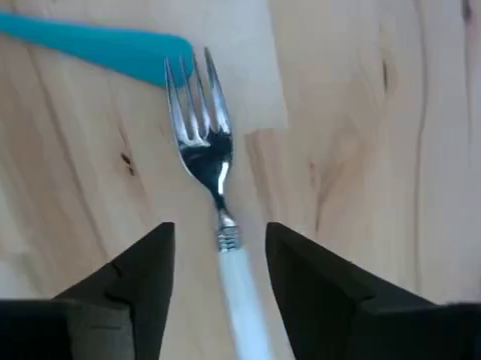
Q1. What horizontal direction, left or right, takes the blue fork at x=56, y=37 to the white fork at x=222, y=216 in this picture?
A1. right

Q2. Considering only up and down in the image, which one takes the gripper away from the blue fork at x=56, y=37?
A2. down

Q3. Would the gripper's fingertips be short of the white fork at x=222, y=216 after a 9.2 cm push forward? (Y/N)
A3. N

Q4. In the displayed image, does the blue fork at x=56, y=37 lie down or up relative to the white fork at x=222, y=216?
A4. up

